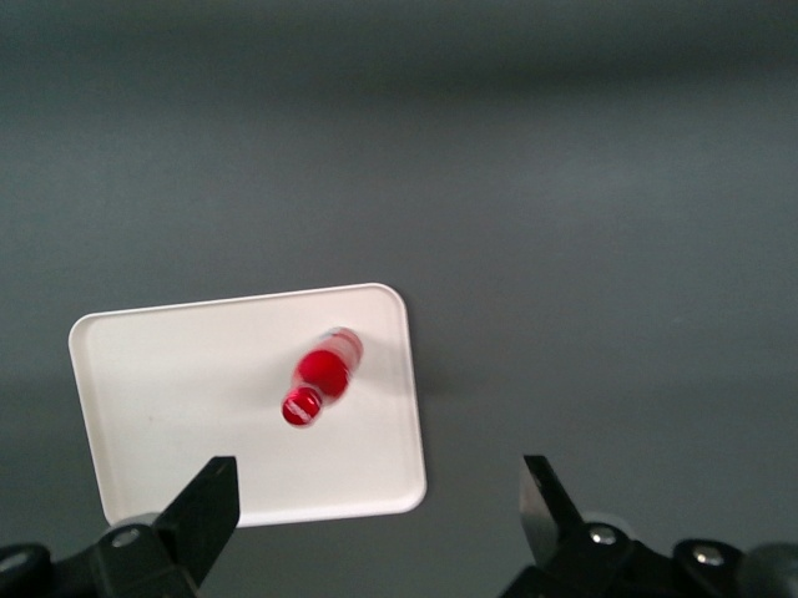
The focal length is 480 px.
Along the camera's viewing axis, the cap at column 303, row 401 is 13.8 inches out.
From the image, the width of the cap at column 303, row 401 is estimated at 1.1 inches.
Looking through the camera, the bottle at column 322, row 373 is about 15.7 inches away.
